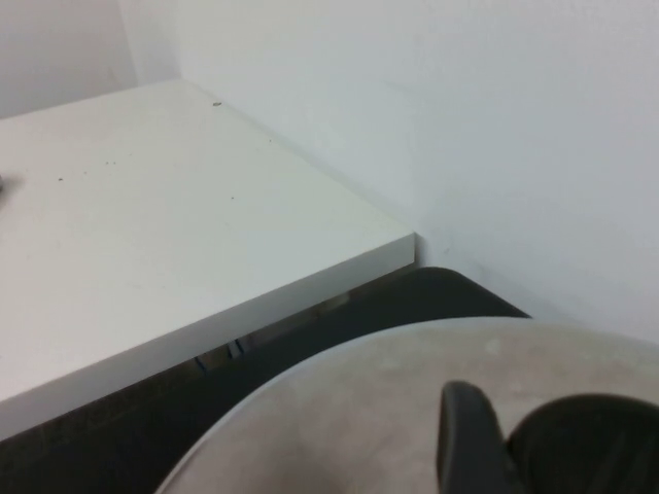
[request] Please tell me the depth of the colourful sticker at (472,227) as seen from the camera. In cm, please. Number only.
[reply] colourful sticker not visible
[request] What's the camera's distance to the surface at (494,154)? In cm, please. Number only.
[reply] 44
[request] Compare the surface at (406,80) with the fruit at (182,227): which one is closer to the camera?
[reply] not visible
[request] depth from camera for the surface at (163,417)
In cm, please. Number only.
[reply] 40
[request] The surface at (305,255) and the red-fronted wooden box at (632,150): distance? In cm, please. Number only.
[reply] can't see any red-fronted wooden box
